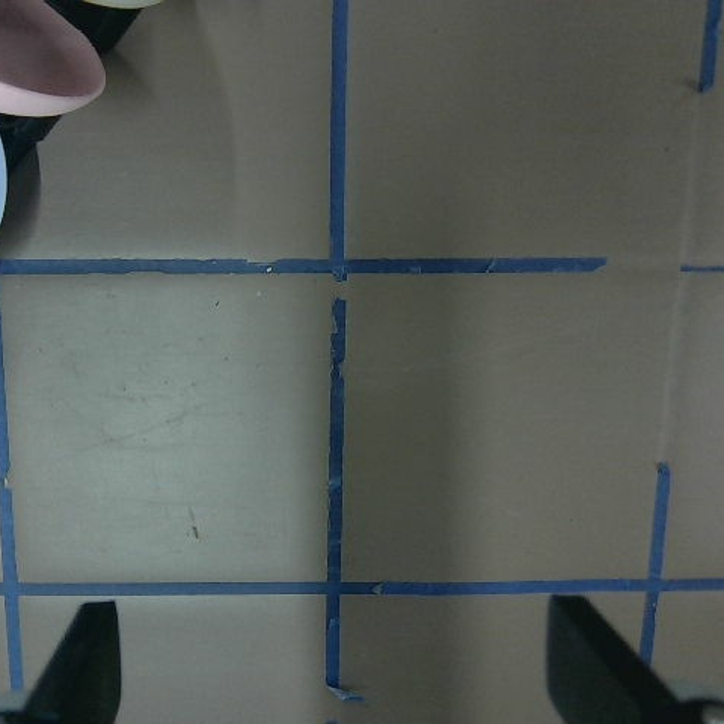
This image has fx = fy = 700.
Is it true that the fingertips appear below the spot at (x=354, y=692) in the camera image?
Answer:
No.
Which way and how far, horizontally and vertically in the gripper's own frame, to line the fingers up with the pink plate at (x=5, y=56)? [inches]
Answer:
6.1 in to the left and 7.7 in up.
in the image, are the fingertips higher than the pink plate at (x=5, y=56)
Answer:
No.
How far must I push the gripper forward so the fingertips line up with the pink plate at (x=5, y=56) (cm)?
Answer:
23.0 cm.
